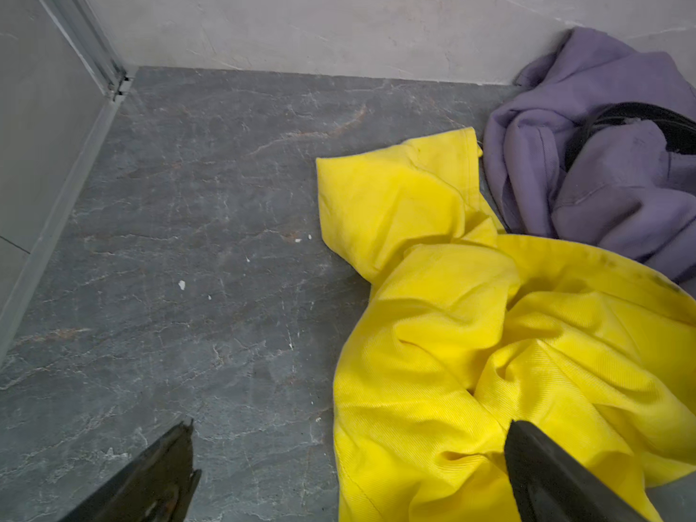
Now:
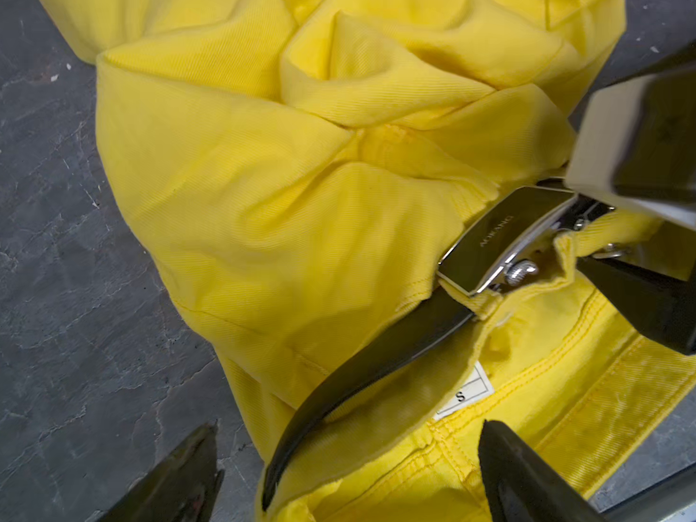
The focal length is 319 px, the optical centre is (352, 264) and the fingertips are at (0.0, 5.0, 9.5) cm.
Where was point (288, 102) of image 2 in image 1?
[481, 400]
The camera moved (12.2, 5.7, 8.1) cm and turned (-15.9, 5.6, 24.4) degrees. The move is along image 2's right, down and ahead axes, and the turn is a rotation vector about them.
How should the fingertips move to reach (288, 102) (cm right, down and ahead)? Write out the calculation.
Same point in image 1: (481, 400)
Lens distortion: small
Corrected for the turn = (481, 400) rotated by (15.9, -5.6, -24.4) degrees = (464, 252)
Disparity in x = 464 - 288 = 176 px
Pixels from centre = 464 - 352 = 112 px
Depth = (focal length * move right - pixels from centre * move ahead) / disparity = (319 * 12.2 - 112 * 8.1) / 176 = (3891.8 - 907.2) / 176 = 2984.6 / 176 = 17.0 cm
Right of the camera ≈ -3.4 cm
Down from the camera ≈ -8.0 cm
From the fingertips = (right, down, depth) - fingertips = (-3.4, -8.0, 17.0) - (0.0, 5.0, 9.5) = (-3.4, -13.0, 7.5) cm
Between the fingers? no
